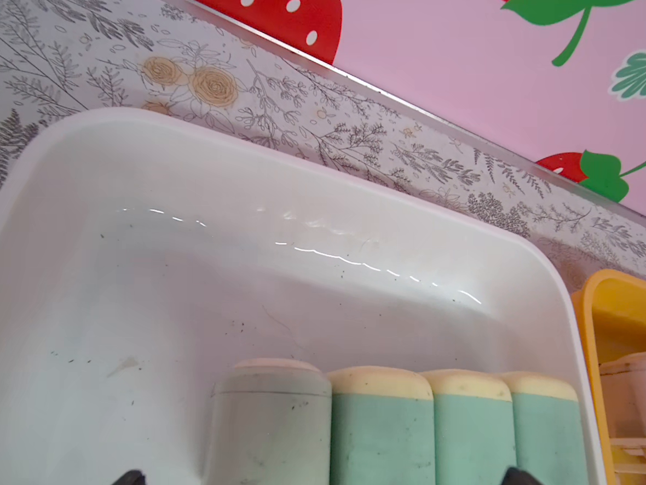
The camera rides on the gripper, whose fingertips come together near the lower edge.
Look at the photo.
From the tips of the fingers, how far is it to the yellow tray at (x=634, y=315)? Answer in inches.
15.1 inches
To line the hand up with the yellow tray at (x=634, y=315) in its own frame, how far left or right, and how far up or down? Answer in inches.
11.4 inches right; 4.0 inches down
